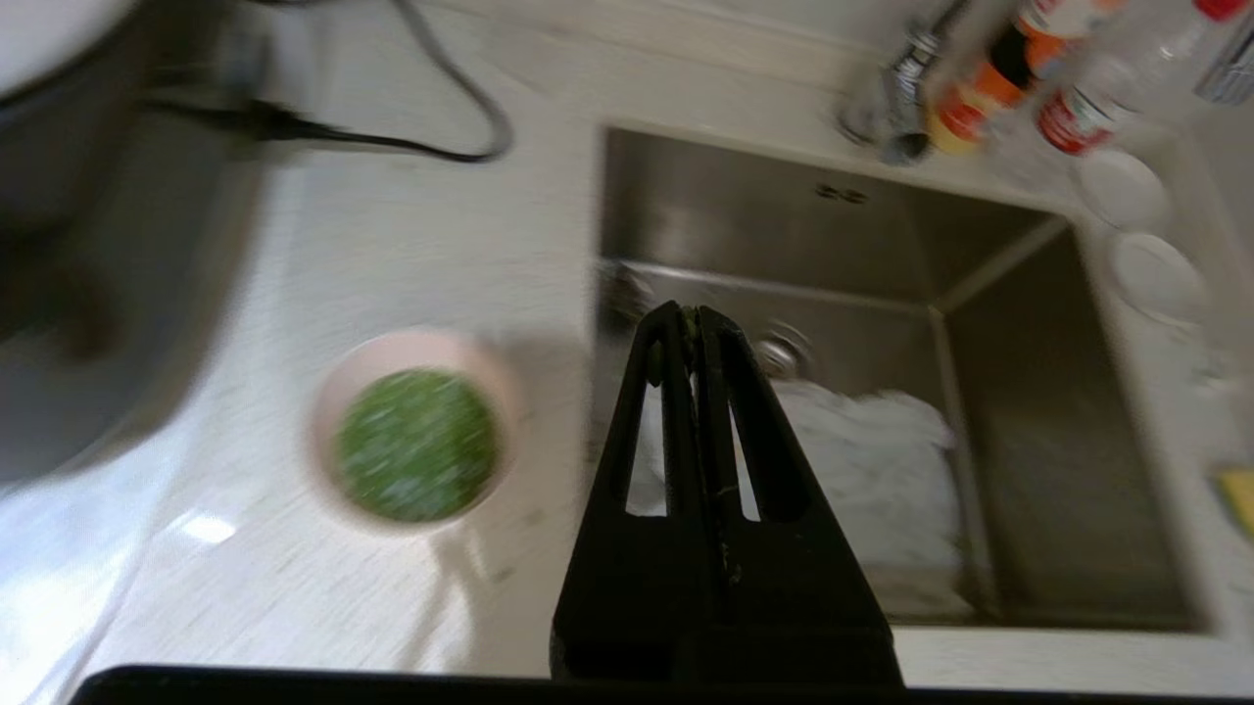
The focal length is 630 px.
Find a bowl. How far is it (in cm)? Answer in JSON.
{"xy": [419, 349], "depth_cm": 40.4}
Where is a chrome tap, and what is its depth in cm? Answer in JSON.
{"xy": [882, 120], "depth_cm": 54.7}
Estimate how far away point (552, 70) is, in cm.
55.3
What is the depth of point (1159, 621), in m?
0.523
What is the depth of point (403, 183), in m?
0.481
